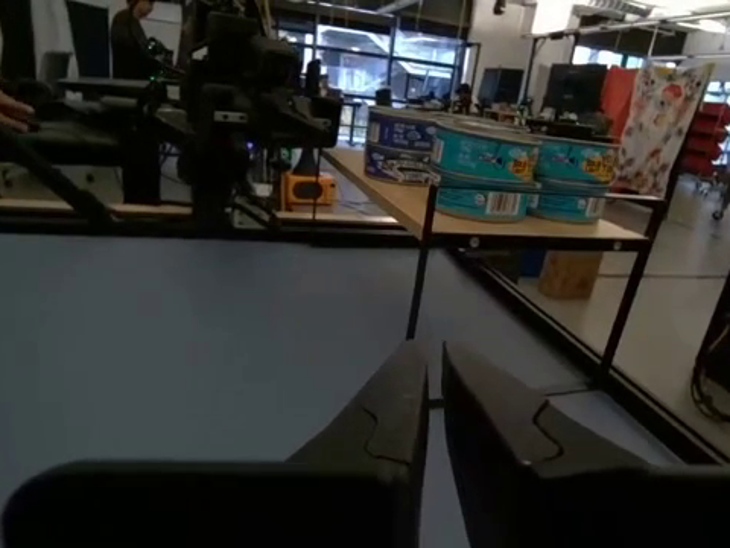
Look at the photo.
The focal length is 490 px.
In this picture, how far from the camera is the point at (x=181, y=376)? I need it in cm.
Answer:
40.2
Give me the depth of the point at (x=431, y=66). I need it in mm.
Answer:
4443
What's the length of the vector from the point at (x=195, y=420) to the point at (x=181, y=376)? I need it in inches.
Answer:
2.4
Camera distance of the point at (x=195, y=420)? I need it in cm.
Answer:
35.2
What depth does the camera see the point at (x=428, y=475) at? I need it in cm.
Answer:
32.2
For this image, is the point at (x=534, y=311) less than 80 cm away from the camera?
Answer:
yes
